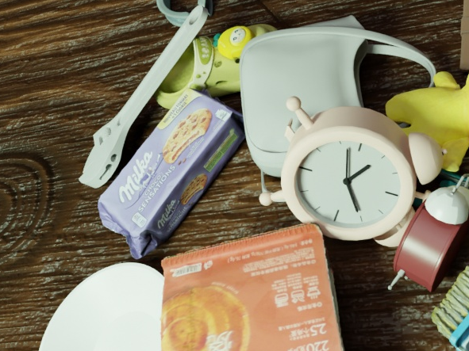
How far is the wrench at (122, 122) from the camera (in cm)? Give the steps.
Opposite edges: (197, 5), (87, 186)
True size across the view ~ 26.6 cm
Size in pixels = sqrt((197 - 87)**2 + (186 - 5)**2) = 212 px
Focal length ~ 730 px
Depth = focal length * true size / size in pixels = 730 * 26.6 / 212 = 91.6 cm
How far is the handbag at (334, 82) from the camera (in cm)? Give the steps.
Opposite edges: (253, 161), (425, 54)
True size across the view ~ 23.1 cm
Size in pixels = sqrt((425 - 253)**2 + (161 - 54)**2) = 203 px
Depth = focal length * true size / size in pixels = 730 * 23.1 / 203 = 83.1 cm
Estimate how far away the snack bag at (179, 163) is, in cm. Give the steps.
Opposite edges: (239, 112), (129, 251)
True size across the view ~ 21.1 cm
Size in pixels = sqrt((239 - 129)**2 + (251 - 112)**2) = 177 px
Depth = focal length * true size / size in pixels = 730 * 21.1 / 177 = 87.0 cm
